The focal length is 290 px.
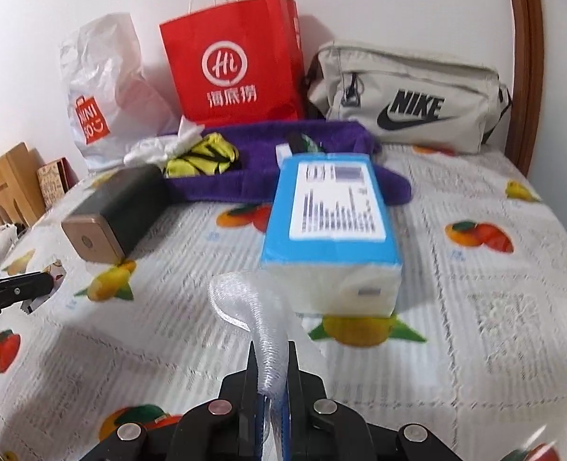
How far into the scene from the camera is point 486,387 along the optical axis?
13.7cm

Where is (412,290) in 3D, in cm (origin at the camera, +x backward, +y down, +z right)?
(-21.4, 4.5, 10.4)

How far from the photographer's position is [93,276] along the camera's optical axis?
0.892 ft

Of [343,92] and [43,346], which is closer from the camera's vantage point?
[43,346]

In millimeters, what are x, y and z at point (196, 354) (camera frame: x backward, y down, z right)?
(-186, 87, -62)

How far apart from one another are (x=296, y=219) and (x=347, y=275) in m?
0.055

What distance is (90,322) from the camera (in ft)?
0.716

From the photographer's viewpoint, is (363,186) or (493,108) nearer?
(363,186)

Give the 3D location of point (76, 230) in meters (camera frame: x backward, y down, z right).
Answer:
(-0.265, -0.009, -0.228)

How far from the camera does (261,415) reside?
0.072 meters

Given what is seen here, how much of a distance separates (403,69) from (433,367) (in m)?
0.447

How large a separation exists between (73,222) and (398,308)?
1.084 feet

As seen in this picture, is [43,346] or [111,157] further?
[111,157]

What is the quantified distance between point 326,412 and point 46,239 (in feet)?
1.651

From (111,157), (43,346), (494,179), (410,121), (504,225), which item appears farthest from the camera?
(111,157)

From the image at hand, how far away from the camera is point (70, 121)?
19.96 inches

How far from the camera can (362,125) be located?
440 millimetres

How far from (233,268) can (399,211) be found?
0.614ft

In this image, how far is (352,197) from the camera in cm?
22.2

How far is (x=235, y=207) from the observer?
33.7cm

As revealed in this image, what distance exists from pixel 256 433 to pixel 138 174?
0.328 metres

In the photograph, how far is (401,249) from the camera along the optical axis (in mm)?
254

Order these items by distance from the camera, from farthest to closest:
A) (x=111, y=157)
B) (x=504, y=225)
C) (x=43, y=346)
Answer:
(x=111, y=157), (x=504, y=225), (x=43, y=346)
